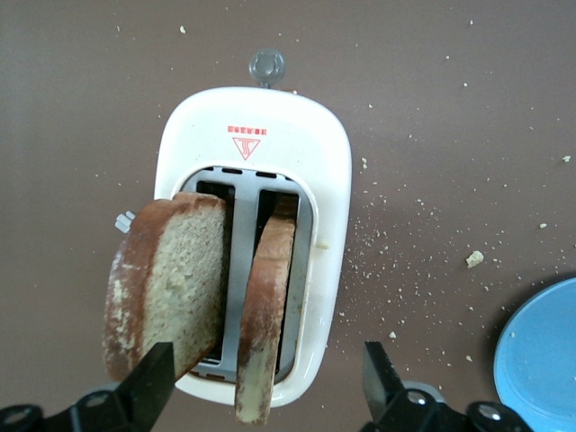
**Question:** State whether the gripper appears to the left or right of the leaning slice at pixel (172, 280) in the photo.
**Answer:** Right.

**Question:** Quick one: in the image, is the leaning slice at pixel (172, 280) right of the edge-on slice at pixel (265, 315) or left of it?
**Answer:** Left.

